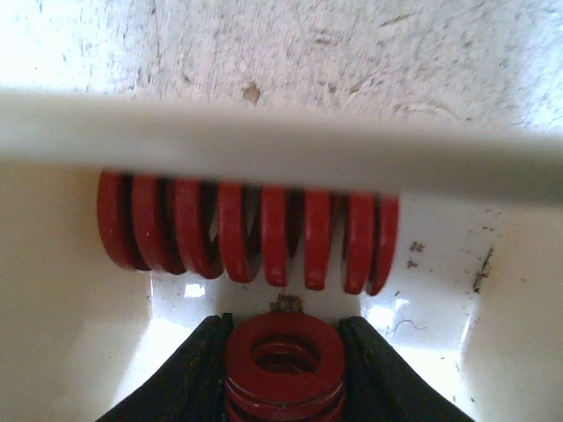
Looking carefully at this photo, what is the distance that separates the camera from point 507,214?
0.085m

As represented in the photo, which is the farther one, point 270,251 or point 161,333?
point 161,333

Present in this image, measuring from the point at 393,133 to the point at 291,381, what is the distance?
0.061m

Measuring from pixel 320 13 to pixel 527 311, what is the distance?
80mm

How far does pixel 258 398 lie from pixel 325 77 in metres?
0.072

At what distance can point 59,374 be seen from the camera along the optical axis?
0.070 metres

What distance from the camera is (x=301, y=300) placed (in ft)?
0.315

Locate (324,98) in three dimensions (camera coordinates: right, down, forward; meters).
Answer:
(0.009, -0.027, 0.081)

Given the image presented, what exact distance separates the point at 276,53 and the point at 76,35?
0.047 m

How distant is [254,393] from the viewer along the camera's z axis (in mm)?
71

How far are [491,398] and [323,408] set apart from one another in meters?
0.044

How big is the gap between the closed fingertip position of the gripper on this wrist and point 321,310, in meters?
0.011

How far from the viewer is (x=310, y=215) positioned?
0.200ft

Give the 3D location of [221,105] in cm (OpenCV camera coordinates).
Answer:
(-1.6, -2.7, 8.3)

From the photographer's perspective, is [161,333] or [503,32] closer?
[503,32]

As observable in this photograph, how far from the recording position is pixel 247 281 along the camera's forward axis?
0.068 m

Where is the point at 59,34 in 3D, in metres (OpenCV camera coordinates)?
(-0.054, -0.043, 0.080)

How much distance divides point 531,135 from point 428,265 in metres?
0.040

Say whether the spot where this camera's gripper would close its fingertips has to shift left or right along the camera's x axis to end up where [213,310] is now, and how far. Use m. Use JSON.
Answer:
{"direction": "left", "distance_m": 0.022}

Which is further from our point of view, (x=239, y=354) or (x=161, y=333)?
(x=161, y=333)

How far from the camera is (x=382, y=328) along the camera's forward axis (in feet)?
0.324

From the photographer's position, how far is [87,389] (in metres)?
0.079

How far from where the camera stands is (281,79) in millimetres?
80

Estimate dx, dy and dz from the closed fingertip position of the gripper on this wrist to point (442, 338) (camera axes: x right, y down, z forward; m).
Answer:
(0.045, 0.002, 0.004)
